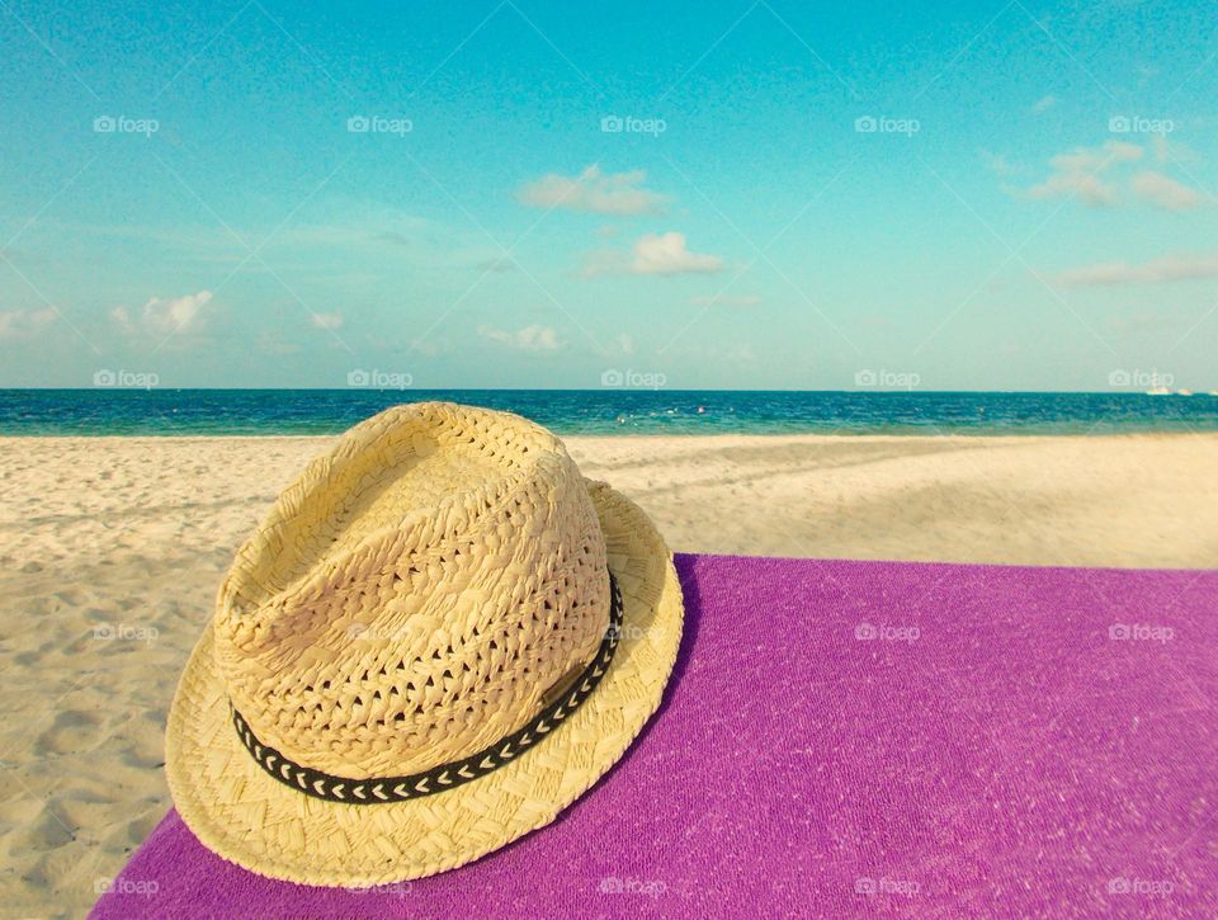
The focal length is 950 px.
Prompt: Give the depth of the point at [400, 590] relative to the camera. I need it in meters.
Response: 0.45 m.

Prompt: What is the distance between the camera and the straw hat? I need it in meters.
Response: 0.44 m.

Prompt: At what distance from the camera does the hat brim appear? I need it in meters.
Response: 0.45 m.

